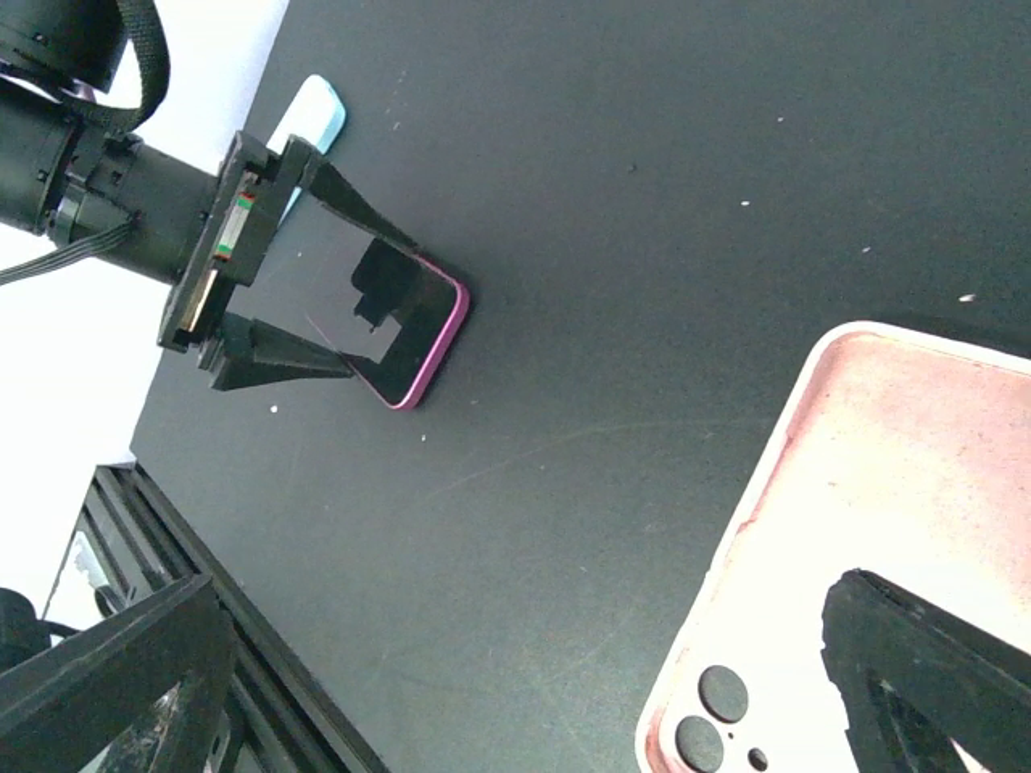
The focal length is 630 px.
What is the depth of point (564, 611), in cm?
23.4
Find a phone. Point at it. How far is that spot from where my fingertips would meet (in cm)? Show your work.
Where the fingertips would meet: at (527, 608), depth ≈ 9.6 cm
Phone: at (413, 305), depth ≈ 33.1 cm
Forward = object depth − fingertip depth = 33.1 − 9.6 = 23.5 cm
Right of the fingertips ≈ -5.3 cm
Down from the fingertips ≈ -7.7 cm
Straight-line distance = √(forward² + right² + down²) = √(23.5² + (-5.3)² + (-7.7)²) = 25.3 cm
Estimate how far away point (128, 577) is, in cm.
51.0
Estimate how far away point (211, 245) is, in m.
0.276
